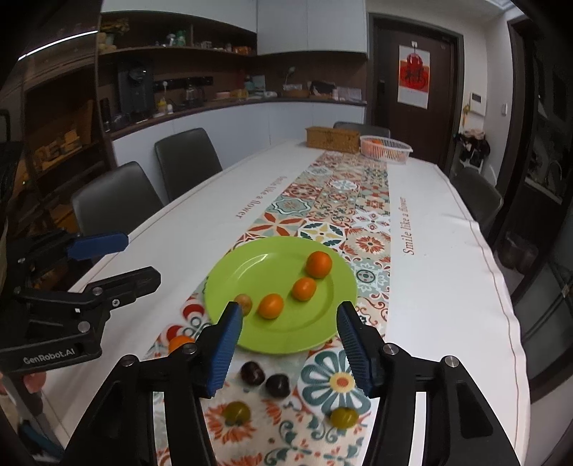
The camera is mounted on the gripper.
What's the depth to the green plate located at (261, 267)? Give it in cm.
about 35.9 cm
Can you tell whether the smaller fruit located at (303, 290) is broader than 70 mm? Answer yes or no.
no
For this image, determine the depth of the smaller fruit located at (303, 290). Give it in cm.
about 29.6 cm
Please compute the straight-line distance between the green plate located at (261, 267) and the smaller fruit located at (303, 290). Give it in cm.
about 9.4 cm
